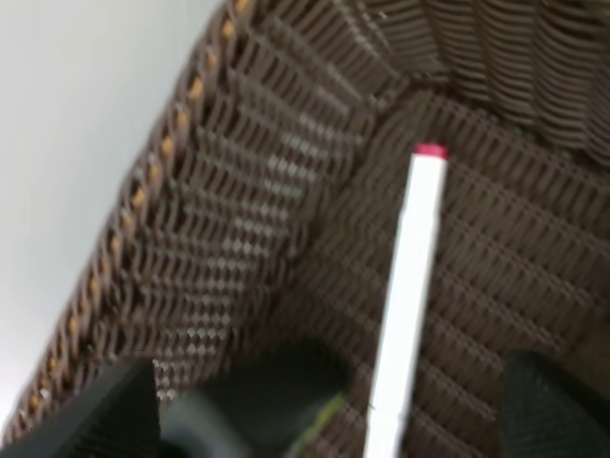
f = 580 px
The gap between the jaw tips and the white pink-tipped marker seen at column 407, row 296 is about 13.2 cm.
